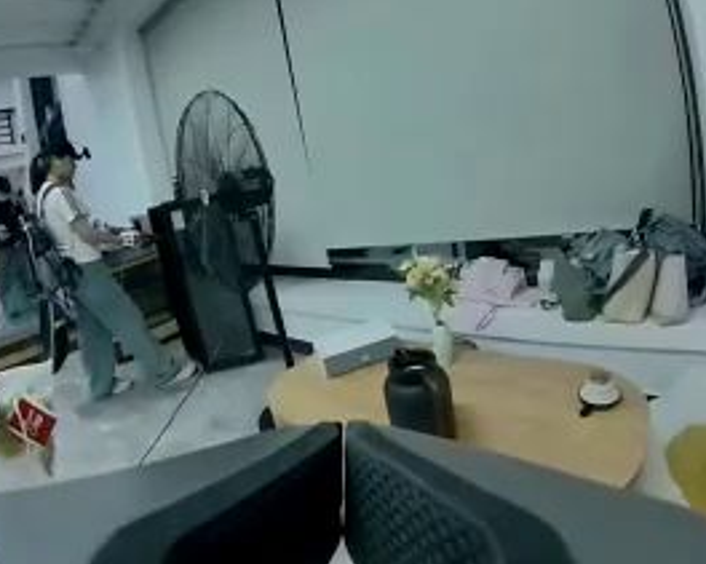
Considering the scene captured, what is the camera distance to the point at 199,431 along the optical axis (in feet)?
5.865

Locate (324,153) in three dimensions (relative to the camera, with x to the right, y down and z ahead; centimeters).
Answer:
(-14.6, -66.1, 200.9)

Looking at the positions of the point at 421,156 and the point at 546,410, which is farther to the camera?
the point at 421,156

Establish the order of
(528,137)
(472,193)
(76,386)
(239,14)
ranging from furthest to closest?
1. (76,386)
2. (239,14)
3. (472,193)
4. (528,137)

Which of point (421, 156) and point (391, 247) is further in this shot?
point (391, 247)

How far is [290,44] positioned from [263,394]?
184.3 centimetres

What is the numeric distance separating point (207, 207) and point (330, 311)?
0.902 meters

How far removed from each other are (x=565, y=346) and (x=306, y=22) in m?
1.890

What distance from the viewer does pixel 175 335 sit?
9.629 ft

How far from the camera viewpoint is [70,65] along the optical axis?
3.235 meters

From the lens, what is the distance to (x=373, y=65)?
1.661 metres

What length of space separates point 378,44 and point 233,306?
162.6 cm

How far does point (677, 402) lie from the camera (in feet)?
3.333

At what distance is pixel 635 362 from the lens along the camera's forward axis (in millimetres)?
1202

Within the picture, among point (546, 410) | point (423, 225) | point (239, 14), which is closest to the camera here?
point (546, 410)

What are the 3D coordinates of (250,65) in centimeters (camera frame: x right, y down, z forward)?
(-61.2, -126.8, 213.8)

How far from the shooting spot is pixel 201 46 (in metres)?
2.360

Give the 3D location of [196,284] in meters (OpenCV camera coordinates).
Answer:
(-0.903, 0.024, 2.253)

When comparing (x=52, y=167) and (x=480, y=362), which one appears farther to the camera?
(x=52, y=167)

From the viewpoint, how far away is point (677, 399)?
1024 mm

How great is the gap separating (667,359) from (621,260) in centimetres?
37.6

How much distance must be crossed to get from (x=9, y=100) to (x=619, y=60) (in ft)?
22.764

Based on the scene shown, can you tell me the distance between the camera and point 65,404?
2.168 metres
